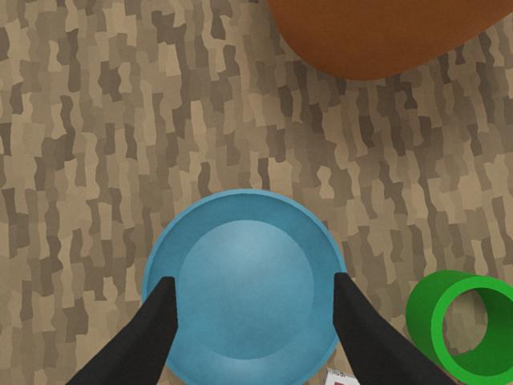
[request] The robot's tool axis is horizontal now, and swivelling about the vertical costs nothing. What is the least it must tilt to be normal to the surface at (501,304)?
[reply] 0°
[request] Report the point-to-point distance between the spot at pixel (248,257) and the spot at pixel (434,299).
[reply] 18 cm
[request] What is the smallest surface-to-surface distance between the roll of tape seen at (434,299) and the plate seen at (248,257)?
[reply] 7 cm
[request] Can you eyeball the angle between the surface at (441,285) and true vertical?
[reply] 0°
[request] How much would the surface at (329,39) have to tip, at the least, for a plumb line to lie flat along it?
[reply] 8°
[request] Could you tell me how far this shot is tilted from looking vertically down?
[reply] 6°
